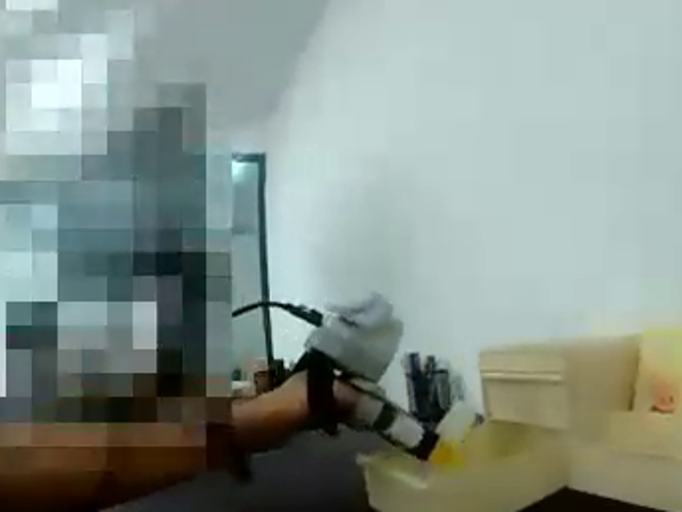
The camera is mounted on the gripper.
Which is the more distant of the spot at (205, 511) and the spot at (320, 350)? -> The spot at (205, 511).
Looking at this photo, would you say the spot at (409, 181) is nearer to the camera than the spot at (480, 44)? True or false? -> False.
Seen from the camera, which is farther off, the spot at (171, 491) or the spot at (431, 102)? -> The spot at (431, 102).
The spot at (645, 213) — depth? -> 44.7 cm.
